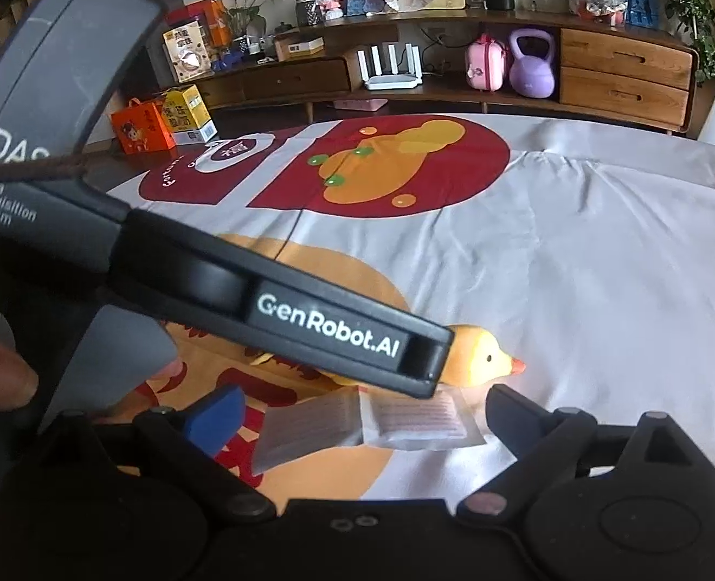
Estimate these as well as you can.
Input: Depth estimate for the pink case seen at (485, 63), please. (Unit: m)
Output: 1.264 m
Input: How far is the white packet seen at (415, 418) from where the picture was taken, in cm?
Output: 16.5 cm
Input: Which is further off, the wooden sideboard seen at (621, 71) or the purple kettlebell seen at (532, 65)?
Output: the purple kettlebell
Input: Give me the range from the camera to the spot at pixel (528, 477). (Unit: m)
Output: 0.062 m
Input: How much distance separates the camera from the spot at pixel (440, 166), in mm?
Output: 346 mm
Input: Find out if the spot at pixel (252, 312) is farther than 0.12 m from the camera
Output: no
